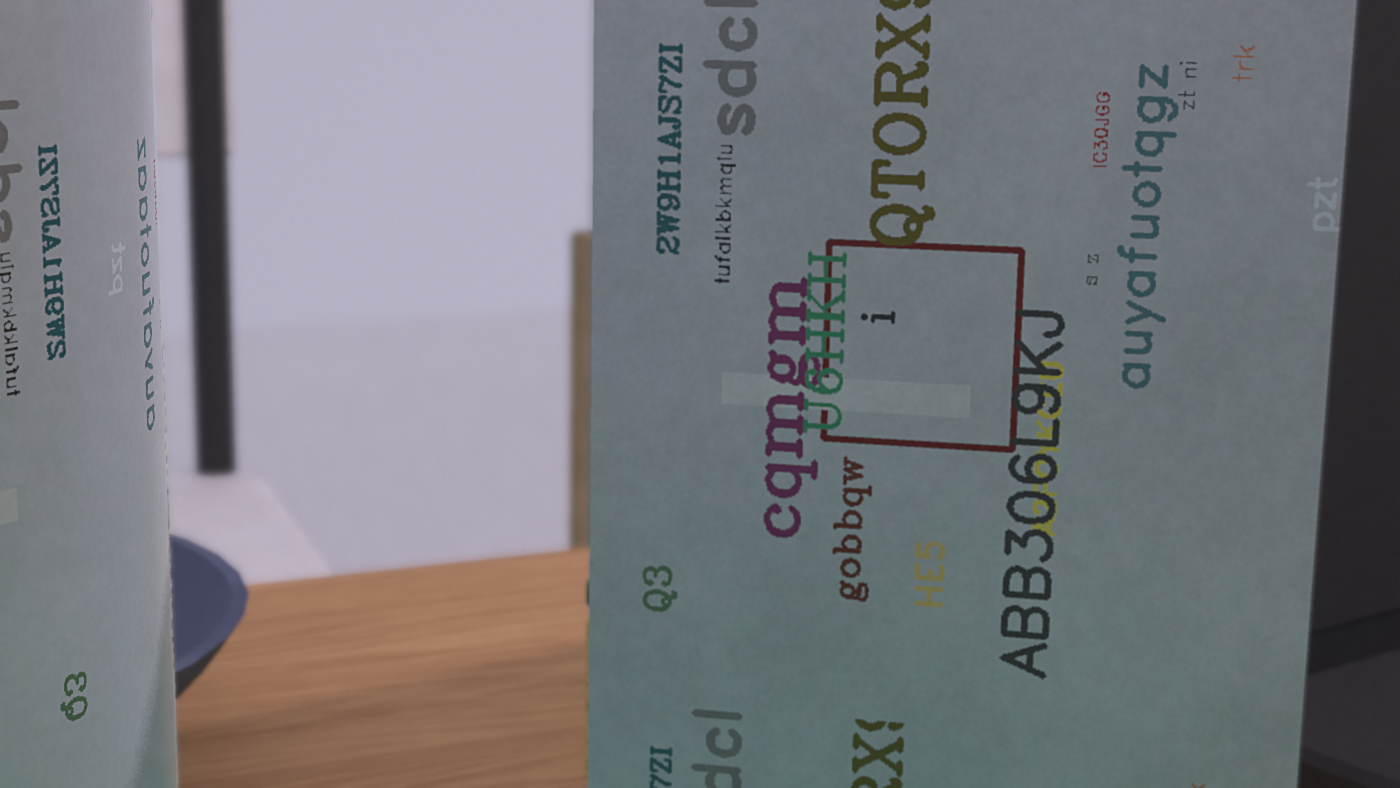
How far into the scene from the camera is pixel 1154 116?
0.904 ft

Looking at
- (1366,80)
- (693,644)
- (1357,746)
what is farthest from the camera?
(1366,80)

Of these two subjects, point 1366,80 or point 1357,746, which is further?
point 1366,80

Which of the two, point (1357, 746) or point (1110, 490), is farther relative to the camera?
point (1357, 746)

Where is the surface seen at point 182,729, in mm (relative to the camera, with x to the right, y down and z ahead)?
(-100, 65, 421)

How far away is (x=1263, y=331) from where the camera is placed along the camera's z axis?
27.8cm

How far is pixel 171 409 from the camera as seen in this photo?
3.912 m

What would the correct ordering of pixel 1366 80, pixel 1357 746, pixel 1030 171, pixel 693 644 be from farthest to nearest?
pixel 1366 80 → pixel 1357 746 → pixel 693 644 → pixel 1030 171

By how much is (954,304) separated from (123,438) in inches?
4.44

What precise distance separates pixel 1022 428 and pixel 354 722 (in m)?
0.188

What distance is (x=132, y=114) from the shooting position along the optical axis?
221 millimetres

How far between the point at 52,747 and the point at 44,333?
4.2 cm

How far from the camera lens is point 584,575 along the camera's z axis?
0.529 meters

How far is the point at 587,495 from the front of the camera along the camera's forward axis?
6.827 ft

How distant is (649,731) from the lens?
1.002 ft

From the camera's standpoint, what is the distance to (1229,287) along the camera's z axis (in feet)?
0.911

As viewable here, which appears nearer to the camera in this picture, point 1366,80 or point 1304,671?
point 1304,671

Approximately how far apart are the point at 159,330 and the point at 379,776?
18.3 centimetres

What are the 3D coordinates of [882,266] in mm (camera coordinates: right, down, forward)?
(24, -17, 286)

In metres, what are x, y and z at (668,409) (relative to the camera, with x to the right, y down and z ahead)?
(-0.004, 0.002, 0.296)

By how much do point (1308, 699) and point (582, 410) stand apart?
168.0 centimetres

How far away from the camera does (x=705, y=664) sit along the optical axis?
302 mm
